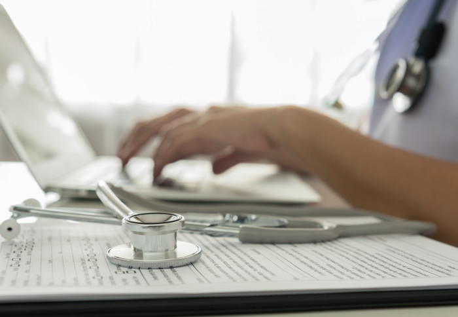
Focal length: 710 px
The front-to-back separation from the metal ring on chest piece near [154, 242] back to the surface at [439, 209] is 10 centimeters.
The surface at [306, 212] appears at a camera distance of 43 centimeters.
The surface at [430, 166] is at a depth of 46 centimeters.
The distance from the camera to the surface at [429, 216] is 44 centimeters.
